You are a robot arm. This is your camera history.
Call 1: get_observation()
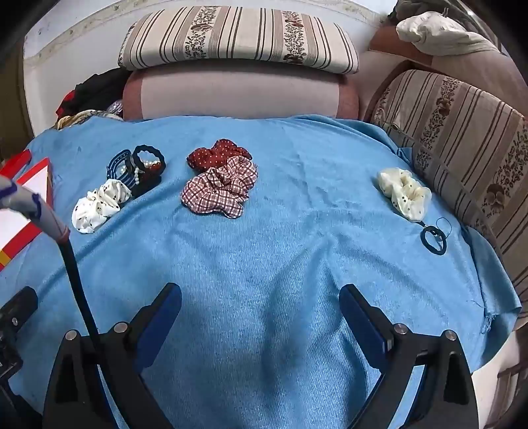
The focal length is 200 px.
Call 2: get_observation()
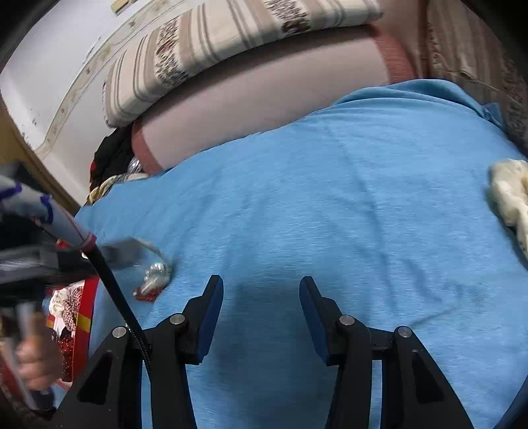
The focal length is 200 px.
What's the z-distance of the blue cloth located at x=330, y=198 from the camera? 19.4 cm
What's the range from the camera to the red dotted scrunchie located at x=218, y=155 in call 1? 25.7 cm
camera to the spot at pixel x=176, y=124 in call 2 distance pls 41.4 cm
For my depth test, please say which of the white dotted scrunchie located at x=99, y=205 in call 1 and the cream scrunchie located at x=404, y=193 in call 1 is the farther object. the cream scrunchie
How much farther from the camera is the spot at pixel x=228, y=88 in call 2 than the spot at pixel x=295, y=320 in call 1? 19.9 cm
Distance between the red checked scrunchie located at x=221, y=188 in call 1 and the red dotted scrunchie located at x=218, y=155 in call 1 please 5.0 cm
